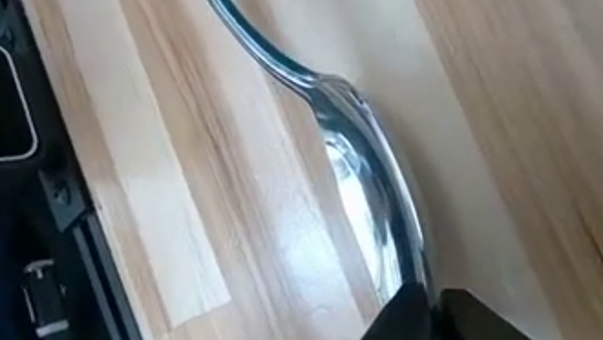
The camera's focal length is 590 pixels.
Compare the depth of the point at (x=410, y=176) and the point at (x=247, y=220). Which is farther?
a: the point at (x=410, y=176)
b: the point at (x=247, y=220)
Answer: b
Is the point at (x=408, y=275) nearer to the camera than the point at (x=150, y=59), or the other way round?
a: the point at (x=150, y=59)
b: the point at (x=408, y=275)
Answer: b
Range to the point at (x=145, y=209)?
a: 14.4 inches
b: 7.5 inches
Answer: b
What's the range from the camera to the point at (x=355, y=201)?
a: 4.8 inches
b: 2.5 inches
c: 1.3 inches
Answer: a
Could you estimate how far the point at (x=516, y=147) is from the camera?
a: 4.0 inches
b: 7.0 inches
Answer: a
